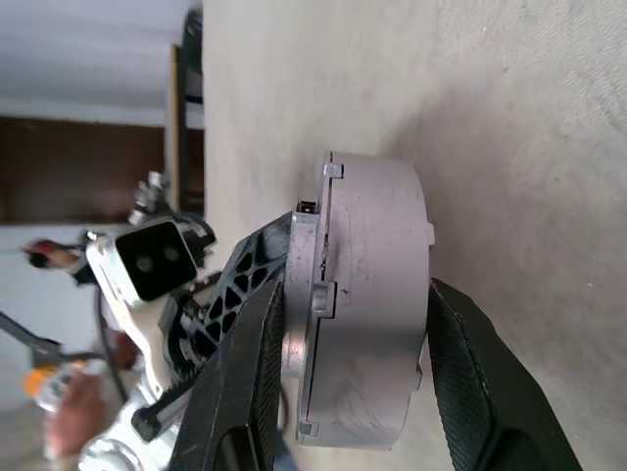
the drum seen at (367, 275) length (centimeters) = 7.5
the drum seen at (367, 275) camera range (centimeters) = 8.6
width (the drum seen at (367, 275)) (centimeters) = 3.3
